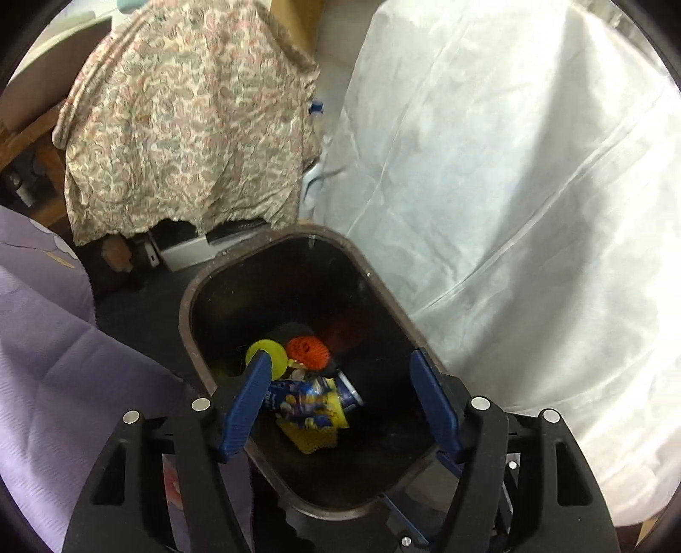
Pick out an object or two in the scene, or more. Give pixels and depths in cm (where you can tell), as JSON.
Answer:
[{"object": "orange net ball", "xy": [307, 351]}, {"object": "white sheet", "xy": [511, 179], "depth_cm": 18.8}, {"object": "paisley cloth", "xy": [183, 128], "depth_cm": 35.0}, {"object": "yellow foam net", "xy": [313, 438]}, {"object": "dark brown trash bin", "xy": [187, 323], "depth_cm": 21.8}, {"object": "purple flowered cloth", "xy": [51, 374]}]

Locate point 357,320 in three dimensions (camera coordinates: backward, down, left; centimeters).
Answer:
(-34.7, 4.6, -2.1)

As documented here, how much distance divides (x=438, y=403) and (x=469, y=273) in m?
0.23

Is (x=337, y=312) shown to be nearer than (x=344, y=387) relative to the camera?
Yes

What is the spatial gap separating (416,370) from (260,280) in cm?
25.9

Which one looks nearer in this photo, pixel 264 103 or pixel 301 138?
pixel 264 103

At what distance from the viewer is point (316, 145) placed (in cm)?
59.4

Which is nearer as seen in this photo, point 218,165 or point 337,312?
point 337,312

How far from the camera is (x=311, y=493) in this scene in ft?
0.67

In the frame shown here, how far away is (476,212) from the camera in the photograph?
9.08 inches

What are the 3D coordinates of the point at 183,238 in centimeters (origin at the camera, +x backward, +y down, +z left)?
(-70.6, -15.0, 49.9)

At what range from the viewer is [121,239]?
0.52 meters

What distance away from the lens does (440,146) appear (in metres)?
0.22

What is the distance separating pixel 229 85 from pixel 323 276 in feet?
1.29

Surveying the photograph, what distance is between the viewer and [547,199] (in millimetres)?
161

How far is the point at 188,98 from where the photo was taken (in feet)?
1.01

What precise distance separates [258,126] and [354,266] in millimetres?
399

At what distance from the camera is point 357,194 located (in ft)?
1.13
